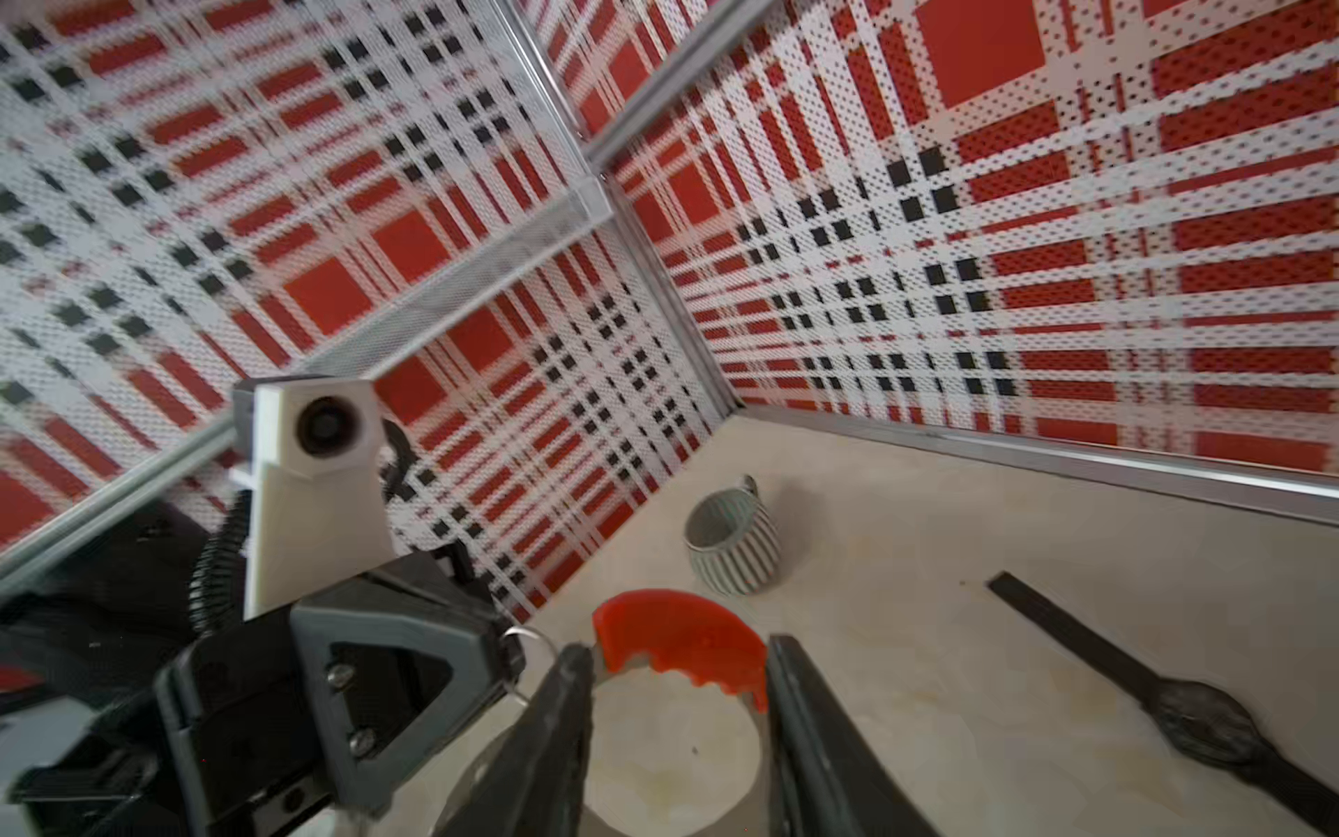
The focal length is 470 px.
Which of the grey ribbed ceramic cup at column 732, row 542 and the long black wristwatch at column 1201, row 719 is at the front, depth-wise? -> the long black wristwatch
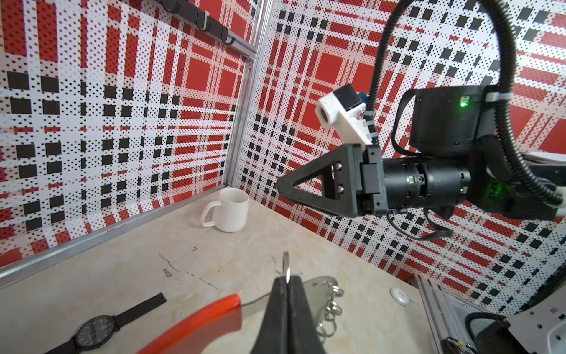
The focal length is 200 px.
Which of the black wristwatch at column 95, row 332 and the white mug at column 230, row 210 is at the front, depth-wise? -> the black wristwatch
